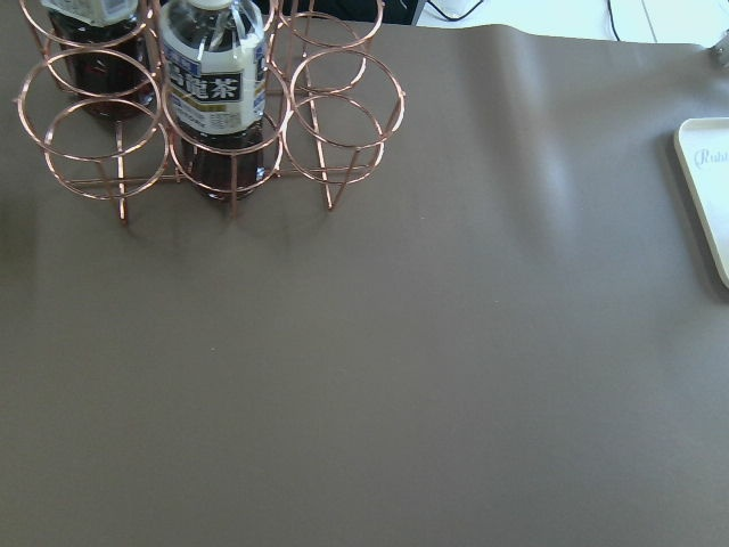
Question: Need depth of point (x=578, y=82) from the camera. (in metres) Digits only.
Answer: 0.617

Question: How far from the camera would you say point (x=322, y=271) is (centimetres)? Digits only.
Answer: 47.4

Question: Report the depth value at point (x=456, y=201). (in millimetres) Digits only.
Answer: 530

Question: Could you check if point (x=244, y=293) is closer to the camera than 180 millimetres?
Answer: no

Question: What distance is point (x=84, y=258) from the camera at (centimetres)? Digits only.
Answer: 42.7

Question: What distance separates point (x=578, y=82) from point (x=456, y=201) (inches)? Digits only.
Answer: 9.2

